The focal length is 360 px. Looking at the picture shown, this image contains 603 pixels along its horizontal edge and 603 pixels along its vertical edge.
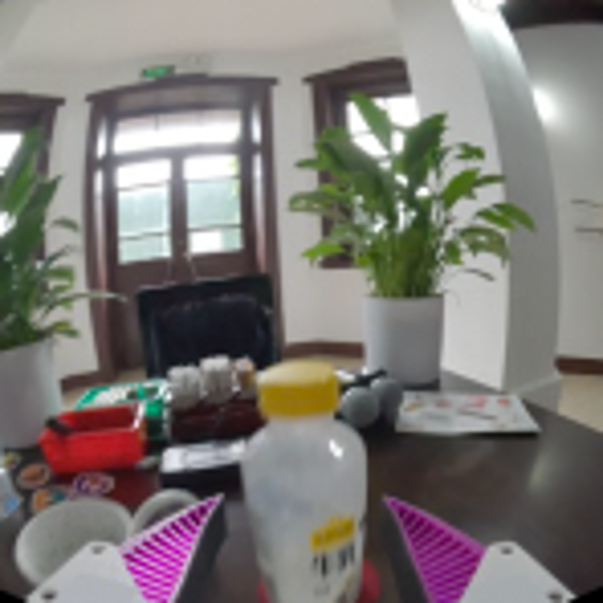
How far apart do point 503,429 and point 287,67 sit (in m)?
4.021

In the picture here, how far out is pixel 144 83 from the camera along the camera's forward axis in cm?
284.0

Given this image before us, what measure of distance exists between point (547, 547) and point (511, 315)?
112.0 centimetres

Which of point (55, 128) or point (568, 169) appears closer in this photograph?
point (568, 169)

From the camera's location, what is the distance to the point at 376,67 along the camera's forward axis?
300.1cm

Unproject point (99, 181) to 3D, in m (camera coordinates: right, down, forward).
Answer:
(-1.993, -1.300, 3.028)

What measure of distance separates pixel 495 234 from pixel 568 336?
285.9 cm

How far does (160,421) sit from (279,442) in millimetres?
368

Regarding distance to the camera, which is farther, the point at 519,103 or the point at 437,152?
the point at 519,103

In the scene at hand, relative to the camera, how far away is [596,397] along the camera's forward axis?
6.277 ft

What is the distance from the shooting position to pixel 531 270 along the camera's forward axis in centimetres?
117.6

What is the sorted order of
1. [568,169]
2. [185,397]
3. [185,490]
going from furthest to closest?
1. [568,169]
2. [185,397]
3. [185,490]

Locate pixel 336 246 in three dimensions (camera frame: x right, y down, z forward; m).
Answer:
(0.072, -0.117, 0.739)

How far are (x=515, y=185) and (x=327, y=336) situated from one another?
281.8cm

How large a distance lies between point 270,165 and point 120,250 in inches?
68.74

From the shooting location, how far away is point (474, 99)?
113.1cm

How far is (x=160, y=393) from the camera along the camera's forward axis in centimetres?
49.7

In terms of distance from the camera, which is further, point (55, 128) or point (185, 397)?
point (55, 128)

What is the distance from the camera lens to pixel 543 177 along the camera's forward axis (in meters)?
1.200

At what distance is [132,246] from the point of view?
11.077 ft

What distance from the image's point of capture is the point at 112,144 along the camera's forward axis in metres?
3.157

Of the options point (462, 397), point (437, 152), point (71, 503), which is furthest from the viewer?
point (437, 152)

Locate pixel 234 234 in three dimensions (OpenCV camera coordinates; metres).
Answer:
(-0.698, -0.724, 3.676)
